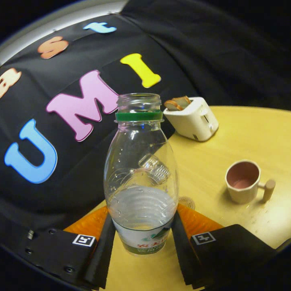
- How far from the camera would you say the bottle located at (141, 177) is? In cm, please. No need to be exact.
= 8
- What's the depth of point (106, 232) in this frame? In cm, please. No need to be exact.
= 8
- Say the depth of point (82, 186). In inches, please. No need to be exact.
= 24
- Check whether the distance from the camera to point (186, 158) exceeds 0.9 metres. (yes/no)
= no
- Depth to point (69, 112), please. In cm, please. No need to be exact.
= 57
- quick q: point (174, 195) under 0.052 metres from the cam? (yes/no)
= no
